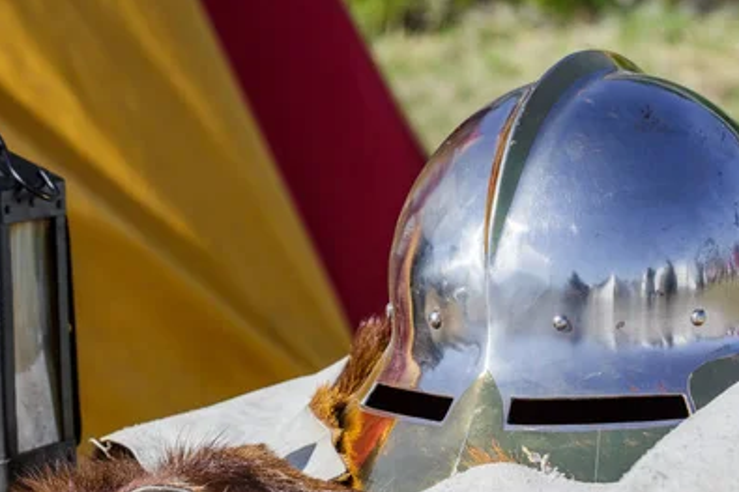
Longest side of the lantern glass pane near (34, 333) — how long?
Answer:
~0.16 metres.
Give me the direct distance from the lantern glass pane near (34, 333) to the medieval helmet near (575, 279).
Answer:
~0.41 metres.
